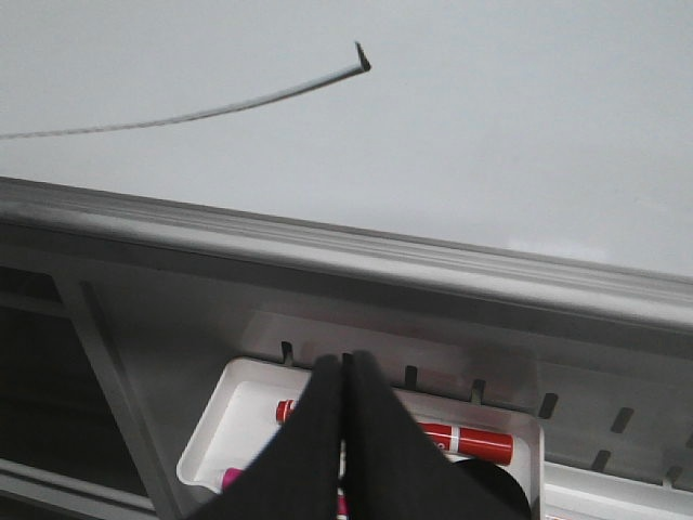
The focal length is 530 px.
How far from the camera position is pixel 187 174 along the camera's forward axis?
0.824 feet

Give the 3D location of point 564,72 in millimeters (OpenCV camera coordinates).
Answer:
(90, -74, 224)

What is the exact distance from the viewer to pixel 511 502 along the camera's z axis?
30.0 centimetres

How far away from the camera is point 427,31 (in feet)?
0.768

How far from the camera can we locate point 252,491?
6.6 cm

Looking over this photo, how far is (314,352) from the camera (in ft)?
1.127

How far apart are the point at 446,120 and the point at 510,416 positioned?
20.1 cm

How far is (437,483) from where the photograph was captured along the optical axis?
0.068 m

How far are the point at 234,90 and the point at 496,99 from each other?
0.119 meters

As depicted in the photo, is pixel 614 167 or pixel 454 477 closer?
pixel 454 477

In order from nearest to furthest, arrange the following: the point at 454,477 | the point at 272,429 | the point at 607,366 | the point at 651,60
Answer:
the point at 454,477
the point at 651,60
the point at 607,366
the point at 272,429

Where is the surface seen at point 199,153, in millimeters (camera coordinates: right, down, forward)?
(-71, -45, 250)

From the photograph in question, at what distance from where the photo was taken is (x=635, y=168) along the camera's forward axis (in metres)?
0.219

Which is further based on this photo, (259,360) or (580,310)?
(259,360)

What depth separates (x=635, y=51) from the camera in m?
0.220

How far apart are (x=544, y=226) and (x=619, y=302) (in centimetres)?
4.3

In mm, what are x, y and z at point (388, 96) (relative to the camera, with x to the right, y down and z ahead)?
(17, -67, 236)

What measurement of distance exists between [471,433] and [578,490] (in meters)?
0.071

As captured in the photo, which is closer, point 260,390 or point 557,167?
point 557,167

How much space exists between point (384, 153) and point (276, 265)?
7.1 cm

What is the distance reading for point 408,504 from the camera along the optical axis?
63 mm

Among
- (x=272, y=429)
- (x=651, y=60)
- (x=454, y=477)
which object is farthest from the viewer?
(x=272, y=429)

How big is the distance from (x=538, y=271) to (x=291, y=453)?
0.173 m
